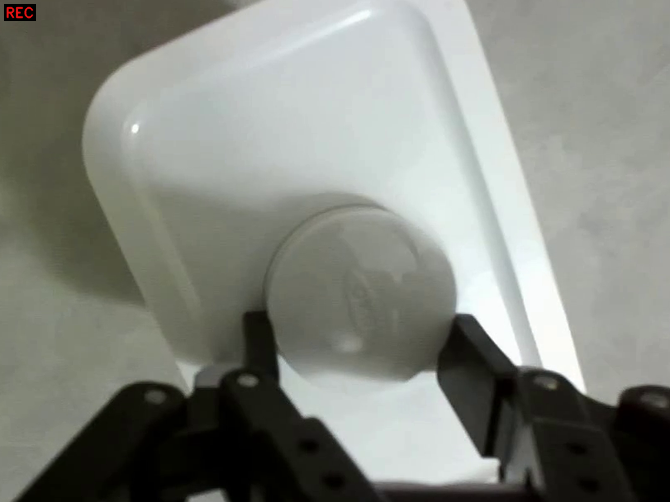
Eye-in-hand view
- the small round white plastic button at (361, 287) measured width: 0.051 metres
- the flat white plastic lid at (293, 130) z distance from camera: 0.153 metres
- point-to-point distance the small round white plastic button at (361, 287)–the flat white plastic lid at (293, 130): 0.044 metres
